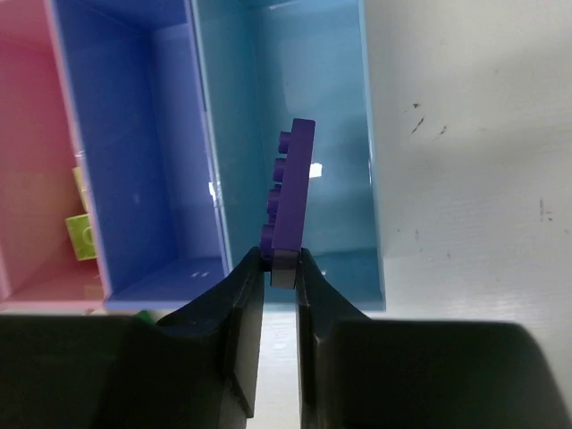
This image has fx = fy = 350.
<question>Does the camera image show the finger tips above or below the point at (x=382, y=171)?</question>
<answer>Below.</answer>
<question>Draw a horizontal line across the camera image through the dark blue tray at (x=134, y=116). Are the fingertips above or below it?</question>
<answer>Below.</answer>
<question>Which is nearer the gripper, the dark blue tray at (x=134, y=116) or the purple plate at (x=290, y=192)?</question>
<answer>The purple plate.</answer>
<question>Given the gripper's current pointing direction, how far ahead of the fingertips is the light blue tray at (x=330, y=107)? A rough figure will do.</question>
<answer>4 inches.</answer>
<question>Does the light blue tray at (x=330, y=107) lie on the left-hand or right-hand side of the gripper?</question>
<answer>Right.</answer>
